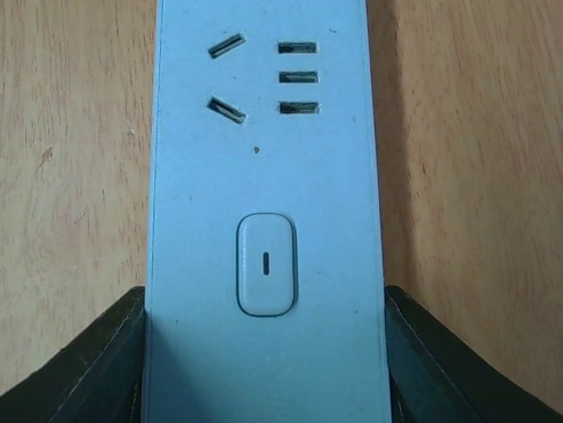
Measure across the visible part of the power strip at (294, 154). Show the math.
Physical span ≈ 4.3 cm
Edges: (152, 154), (375, 154)
Span in the image = 375 − 152 = 223 px
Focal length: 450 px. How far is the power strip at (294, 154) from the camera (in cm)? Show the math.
Depth = focal length × physical span ÷ span in the image = 450 × 4.3 ÷ 223 = 8.7 cm
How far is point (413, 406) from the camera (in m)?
0.069
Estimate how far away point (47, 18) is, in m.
0.124
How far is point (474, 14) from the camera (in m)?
0.122
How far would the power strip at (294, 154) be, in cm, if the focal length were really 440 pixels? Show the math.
Depth = focal length × physical span ÷ span in the image = 440 × 4.3 ÷ 223 = 8.5 cm
